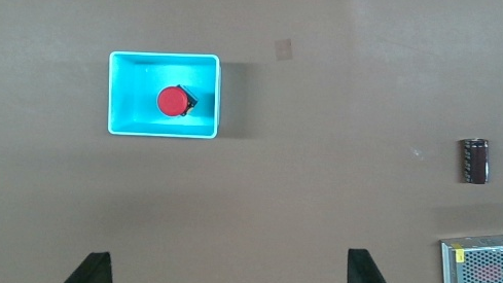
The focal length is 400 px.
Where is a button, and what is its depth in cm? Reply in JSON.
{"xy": [172, 101], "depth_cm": 50.2}
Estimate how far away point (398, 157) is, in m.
0.573
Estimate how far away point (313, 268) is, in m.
0.584
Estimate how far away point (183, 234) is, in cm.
58.9
